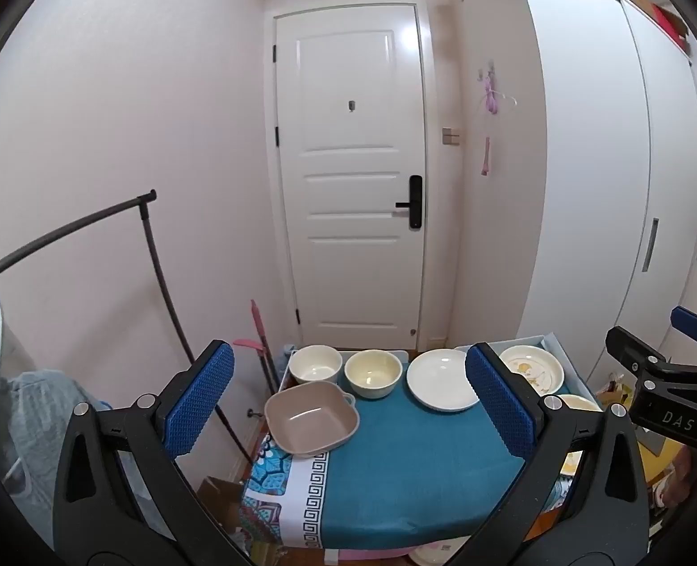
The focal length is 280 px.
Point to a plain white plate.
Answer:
(x=440, y=385)
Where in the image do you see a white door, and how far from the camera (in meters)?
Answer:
(x=351, y=171), 1.118m
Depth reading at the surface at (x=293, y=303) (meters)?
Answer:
Approximately 1.419m
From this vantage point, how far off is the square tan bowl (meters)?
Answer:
Approximately 0.437m
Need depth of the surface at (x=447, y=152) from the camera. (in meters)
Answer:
Approximately 1.021m
